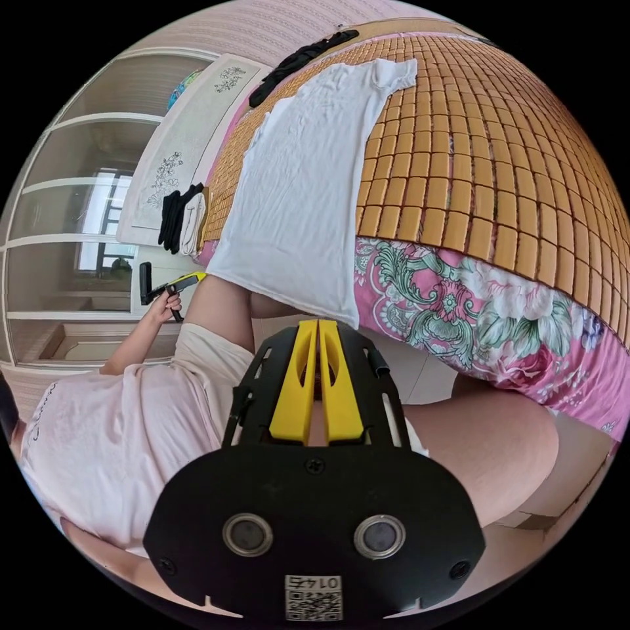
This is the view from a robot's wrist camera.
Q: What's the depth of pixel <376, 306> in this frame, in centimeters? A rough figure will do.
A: The camera is 19 cm from pixel <376, 306>.
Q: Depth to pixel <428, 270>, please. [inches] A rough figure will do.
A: About 6 in from the camera.
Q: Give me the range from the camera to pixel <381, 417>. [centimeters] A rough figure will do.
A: Its depth is about 6 cm.
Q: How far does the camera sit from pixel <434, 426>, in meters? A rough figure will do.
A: 0.16 m from the camera.
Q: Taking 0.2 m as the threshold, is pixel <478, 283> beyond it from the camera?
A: no
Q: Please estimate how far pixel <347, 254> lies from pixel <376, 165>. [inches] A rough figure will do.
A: Roughly 5 in in a straight line.
